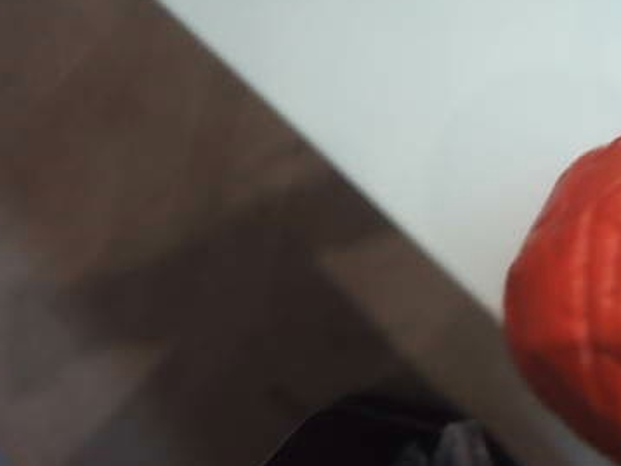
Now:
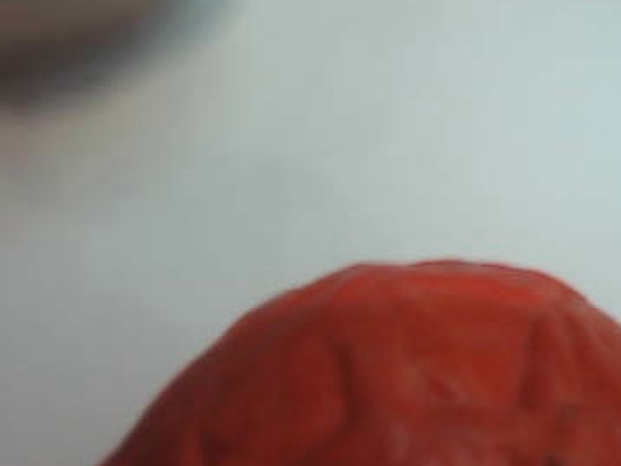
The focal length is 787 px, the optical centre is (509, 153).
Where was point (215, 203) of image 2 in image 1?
out of view
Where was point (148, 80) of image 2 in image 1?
out of view
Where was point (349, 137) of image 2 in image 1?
out of view
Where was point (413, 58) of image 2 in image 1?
out of view
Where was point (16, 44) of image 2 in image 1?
out of view
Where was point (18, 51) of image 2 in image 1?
out of view
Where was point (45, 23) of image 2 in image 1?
out of view
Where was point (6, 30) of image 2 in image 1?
out of view
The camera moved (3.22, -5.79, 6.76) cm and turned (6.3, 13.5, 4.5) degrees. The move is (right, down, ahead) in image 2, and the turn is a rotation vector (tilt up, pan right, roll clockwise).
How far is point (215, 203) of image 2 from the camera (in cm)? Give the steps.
In image 1: out of view, so can't triangulate
Estimated depth ≈ 18.5 cm
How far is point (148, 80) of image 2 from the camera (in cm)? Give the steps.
In image 1: out of view, so can't triangulate
Estimated depth ≈ 20.1 cm
